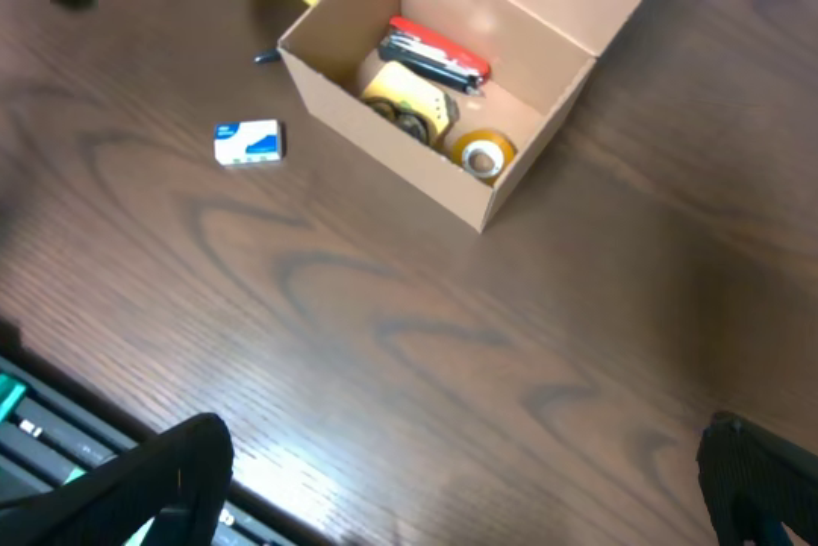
Work out how much the end effector should move sideways and vertically to point at the box lid at (588,21). Measure in cm. Return JSON. Use signs: + is right and up. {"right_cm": 9.6, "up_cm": 8.9}
depth from camera for the box lid at (588,21)
Measure in cm. Return JSON. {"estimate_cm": 36.7}
